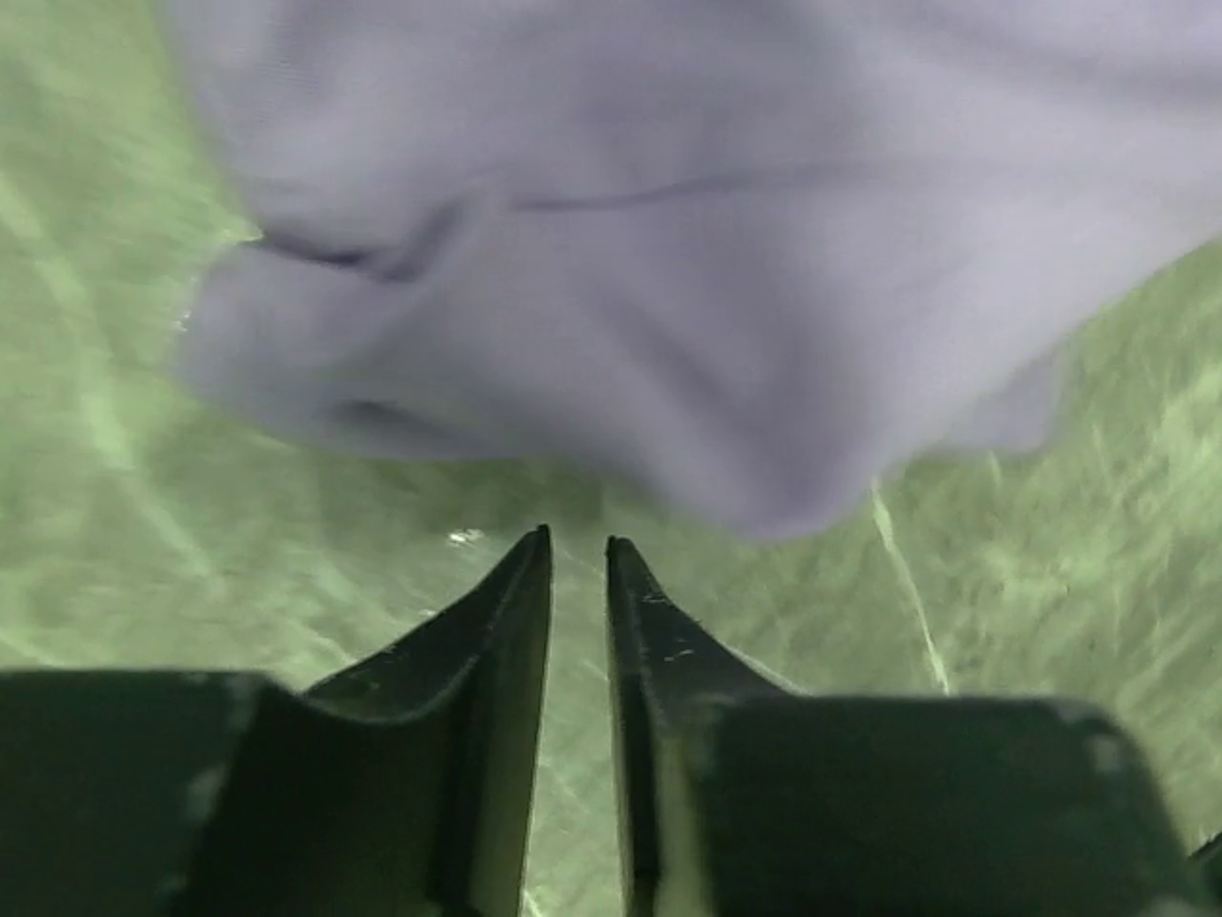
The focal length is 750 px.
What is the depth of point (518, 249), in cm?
13.9
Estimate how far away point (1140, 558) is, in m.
0.201
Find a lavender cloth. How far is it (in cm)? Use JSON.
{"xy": [732, 256], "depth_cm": 14.5}
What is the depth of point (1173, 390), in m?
0.181
